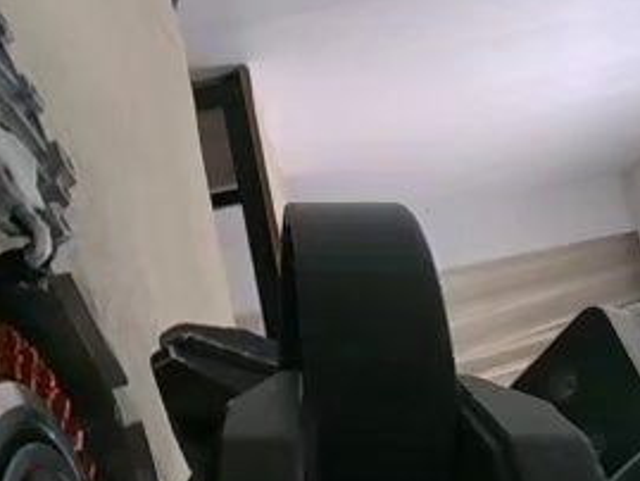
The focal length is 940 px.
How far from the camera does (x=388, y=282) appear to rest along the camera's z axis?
10.0 centimetres

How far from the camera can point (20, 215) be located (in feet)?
0.485

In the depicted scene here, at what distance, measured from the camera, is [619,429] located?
18.8 centimetres

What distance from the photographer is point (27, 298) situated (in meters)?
0.157

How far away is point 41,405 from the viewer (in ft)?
0.505

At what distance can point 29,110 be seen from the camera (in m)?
0.169

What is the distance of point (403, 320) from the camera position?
0.313ft

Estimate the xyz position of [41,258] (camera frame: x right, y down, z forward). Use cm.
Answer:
(-4.6, 0.3, 15.4)

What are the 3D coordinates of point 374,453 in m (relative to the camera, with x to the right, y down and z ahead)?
(0.005, 0.020, 0.087)

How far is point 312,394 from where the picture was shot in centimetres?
9.0

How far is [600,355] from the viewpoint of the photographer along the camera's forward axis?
7.78 inches
